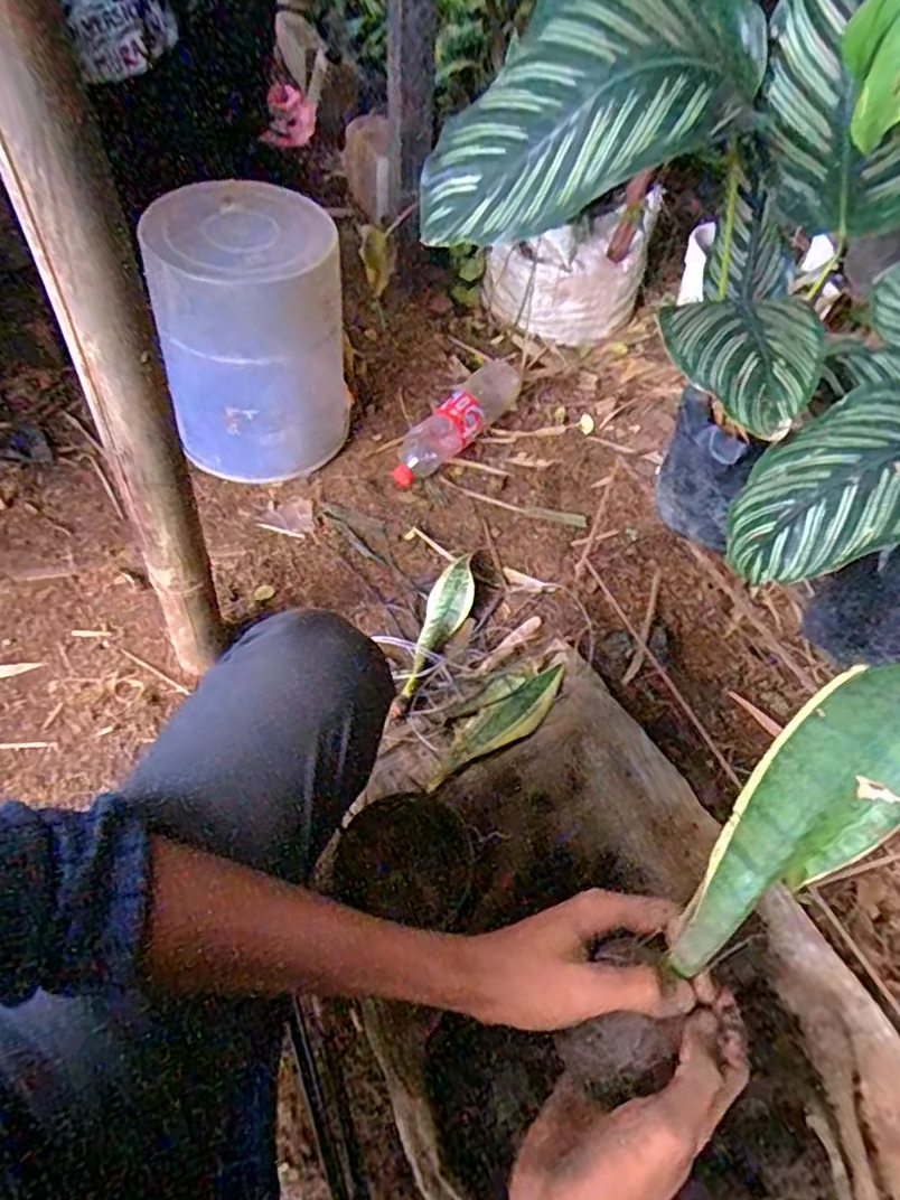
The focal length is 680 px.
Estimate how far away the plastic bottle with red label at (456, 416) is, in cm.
121.3
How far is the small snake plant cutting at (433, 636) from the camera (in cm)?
99.9
